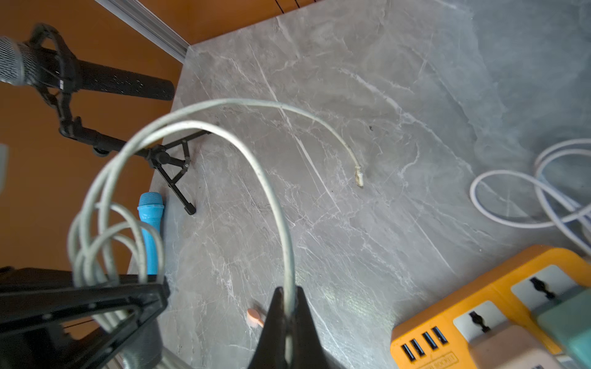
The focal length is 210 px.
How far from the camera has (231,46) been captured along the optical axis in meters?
0.470

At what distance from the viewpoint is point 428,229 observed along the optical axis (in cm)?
22.3

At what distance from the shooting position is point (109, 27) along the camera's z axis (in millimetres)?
474

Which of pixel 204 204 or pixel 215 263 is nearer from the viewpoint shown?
pixel 215 263

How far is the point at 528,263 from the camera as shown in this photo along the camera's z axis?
0.162m

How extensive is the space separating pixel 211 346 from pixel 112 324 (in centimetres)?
28.6

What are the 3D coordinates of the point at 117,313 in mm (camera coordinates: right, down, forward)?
(-99, 72, 119)

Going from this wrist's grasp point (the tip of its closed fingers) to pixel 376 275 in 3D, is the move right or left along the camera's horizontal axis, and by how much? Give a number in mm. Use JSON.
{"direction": "right", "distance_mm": 101}

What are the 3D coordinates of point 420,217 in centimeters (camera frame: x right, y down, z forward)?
(14.5, 3.8, 22.9)

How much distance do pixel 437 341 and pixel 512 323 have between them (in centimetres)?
5.5

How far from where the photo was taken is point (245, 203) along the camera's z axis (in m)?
0.361

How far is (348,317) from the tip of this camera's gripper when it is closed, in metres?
0.194

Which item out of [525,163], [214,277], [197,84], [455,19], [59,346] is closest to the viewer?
[59,346]

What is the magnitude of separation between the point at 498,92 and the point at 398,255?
191 millimetres

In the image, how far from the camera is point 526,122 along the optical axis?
0.200 m

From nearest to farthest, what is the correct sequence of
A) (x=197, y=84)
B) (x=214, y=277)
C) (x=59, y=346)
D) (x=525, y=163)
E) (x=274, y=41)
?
(x=59, y=346)
(x=525, y=163)
(x=214, y=277)
(x=274, y=41)
(x=197, y=84)

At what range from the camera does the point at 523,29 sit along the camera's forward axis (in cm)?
21.5

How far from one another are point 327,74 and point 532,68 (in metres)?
0.225

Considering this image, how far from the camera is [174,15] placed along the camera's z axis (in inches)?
19.83

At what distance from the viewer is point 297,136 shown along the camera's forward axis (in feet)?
1.092

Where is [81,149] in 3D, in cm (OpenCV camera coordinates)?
(-45.9, -6.2, 45.7)

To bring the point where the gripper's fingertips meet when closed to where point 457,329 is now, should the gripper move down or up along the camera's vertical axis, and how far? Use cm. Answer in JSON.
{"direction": "down", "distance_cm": 6.7}

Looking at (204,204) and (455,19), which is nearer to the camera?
(455,19)

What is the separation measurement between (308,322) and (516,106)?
0.925 feet

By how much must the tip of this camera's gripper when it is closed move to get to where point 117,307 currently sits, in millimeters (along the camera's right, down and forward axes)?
(-95, 15, 18)

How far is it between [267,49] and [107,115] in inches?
15.45

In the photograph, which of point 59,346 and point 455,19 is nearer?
point 59,346
